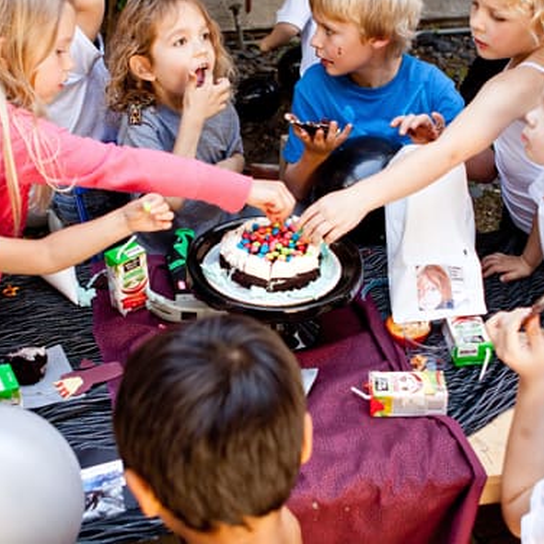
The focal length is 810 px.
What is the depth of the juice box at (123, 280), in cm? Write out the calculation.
Opposite edges: (124, 241), (135, 311)
Actual span ≈ 19.4 cm
Apparent span = sqrt((135 - 124)^2 + (311 - 241)^2) = 71 px
Distance = focal length * actual span / apparent span = 810 * 19.4 / 71 = 221.3 cm
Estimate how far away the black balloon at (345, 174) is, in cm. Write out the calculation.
Opposite edges: (375, 136), (357, 245)
Actual span ≈ 35.0 cm
Apparent span = sqrt((375 - 357)^2 + (245 - 136)^2) = 110 px
Distance = focal length * actual span / apparent span = 810 * 35.0 / 110 = 257.7 cm
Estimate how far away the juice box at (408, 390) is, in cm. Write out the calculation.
Opposite edges: (369, 394), (448, 392)
Actual span ≈ 18.7 cm
Apparent span = sqrt((448 - 369)^2 + (394 - 392)^2) = 79 px
Distance = focal length * actual span / apparent span = 810 * 18.7 / 79 = 191.7 cm
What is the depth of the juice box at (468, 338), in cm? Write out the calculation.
Opposite edges: (468, 316), (468, 366)
Actual span ≈ 13.0 cm
Apparent span = 366 - 316 = 50 px
Distance = focal length * actual span / apparent span = 810 * 13.0 / 50 = 210.6 cm
